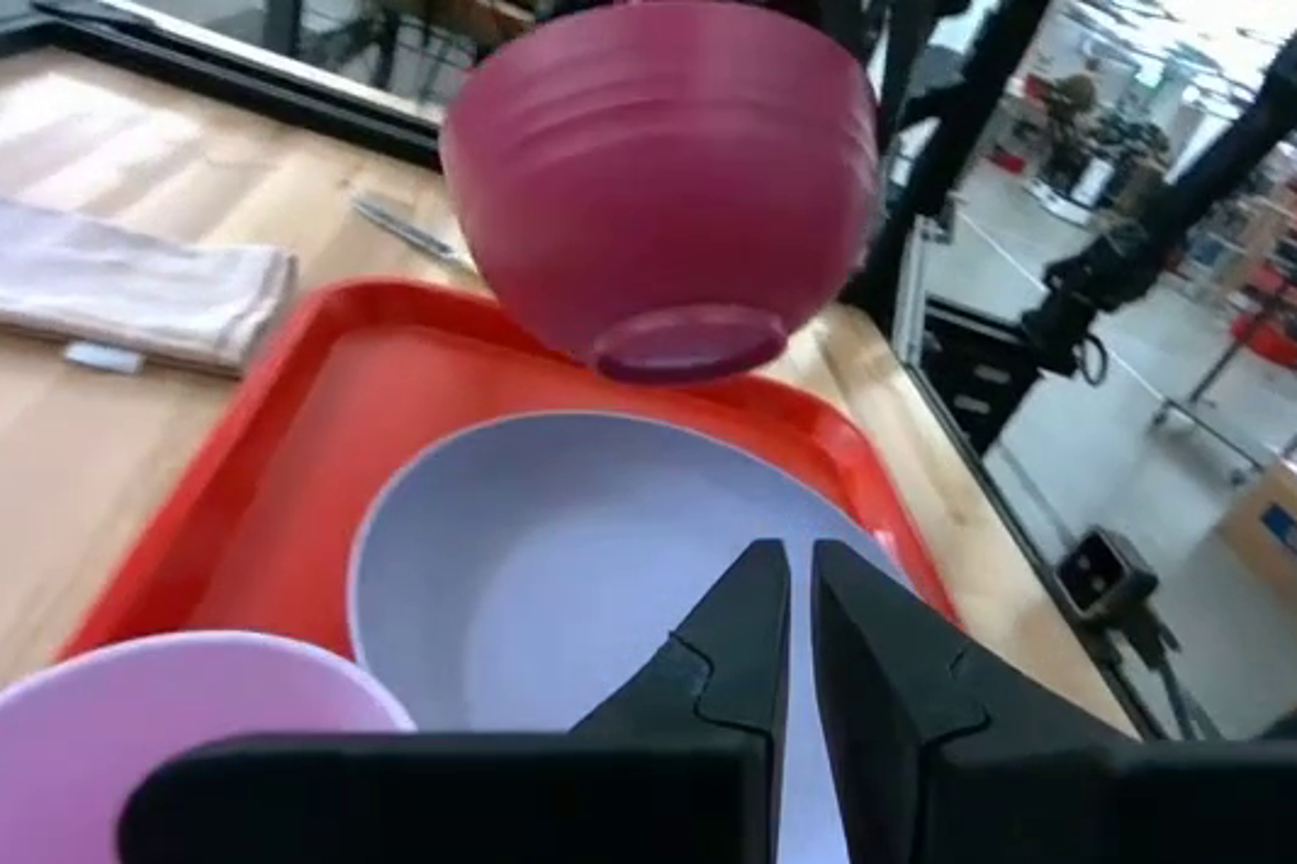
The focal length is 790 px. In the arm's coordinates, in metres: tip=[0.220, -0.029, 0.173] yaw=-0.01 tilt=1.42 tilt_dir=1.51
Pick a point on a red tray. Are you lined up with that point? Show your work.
Red tray: pixel (402, 363)
Where the gripper would land if lowered straight down: below the image
Error right in the image ≈ -0.149 m
Error up in the image ≈ 0.317 m
Image right, in the arm's axes = (cos(yaw), sin(yaw)) = (cos(-0.01), sin(-0.01)) = (1.000, -0.010)
Image up, in the arm's axes = (-sin(yaw), cos(yaw)) = (0.010, 1.000)
Move = error right × image right + error up × image up = -0.149 × (1.000, -0.010) + 0.317 × (0.010, 1.000) = (-0.146, 0.318) m
New position = tip + move = (0.220, -0.029) + (-0.146, 0.318) = (0.074, 0.289) m
Distance to move = √((-0.146)² + 0.318²) = 0.350 m
Lined up (within 0.02 m)? 0.350 ≥ 0.02, so no
